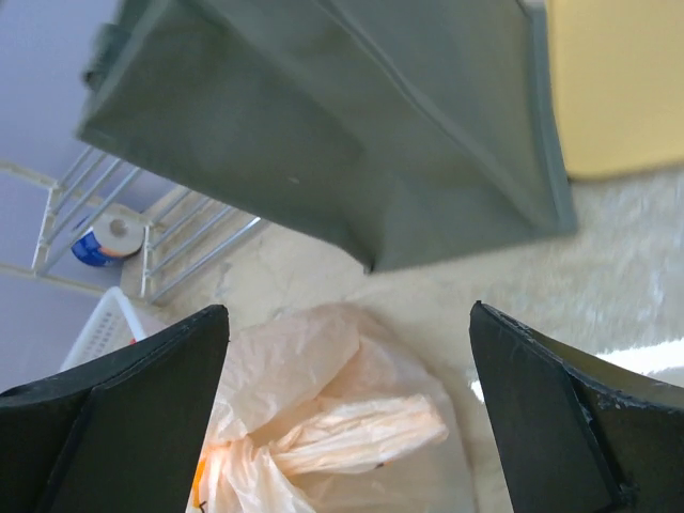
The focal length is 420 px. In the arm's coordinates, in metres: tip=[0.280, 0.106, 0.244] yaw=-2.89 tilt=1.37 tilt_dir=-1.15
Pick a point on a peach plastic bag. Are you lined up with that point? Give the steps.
Peach plastic bag: pixel (331, 421)
Where the gripper would land if it went straight down: (554, 387)
Gap right in the image: about -0.098 m
Gap up in the image: about -0.027 m
Image right, in the arm's axes = (cos(yaw), sin(yaw)) = (cos(-2.89), sin(-2.89)) = (-0.969, -0.249)
Image up, in the arm's axes = (-sin(yaw), cos(yaw)) = (0.249, -0.969)
Move = gap right * image right + gap up * image up = -0.098 * (-0.969, -0.249) + (-0.027) * (0.249, -0.969) = (0.088, 0.051) m
Goal = tip + move = (0.280, 0.106) + (0.088, 0.051) = (0.368, 0.157) m
Length of the move = sqrt(0.088^2 + 0.051^2) = 0.102 m
Lined up (within 0.02 m)? 0.102 >= 0.02, so no
